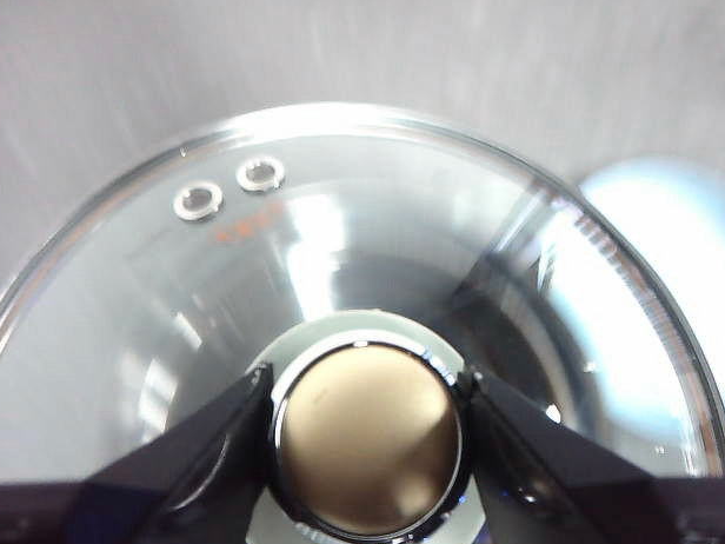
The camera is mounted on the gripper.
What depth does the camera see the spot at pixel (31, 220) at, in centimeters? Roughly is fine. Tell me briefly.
The spot at pixel (31, 220) is at a depth of 44 centimeters.
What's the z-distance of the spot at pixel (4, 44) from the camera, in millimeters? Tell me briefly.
Relative to the camera, the spot at pixel (4, 44) sits at a depth of 489 millimeters.
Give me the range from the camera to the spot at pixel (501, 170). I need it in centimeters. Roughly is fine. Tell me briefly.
The spot at pixel (501, 170) appears at a camera distance of 20 centimeters.
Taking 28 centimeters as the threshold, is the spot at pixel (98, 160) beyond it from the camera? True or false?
true
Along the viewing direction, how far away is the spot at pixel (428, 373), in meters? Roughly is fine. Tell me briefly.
The spot at pixel (428, 373) sits 0.11 meters from the camera.
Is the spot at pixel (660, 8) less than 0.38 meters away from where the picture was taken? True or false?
false
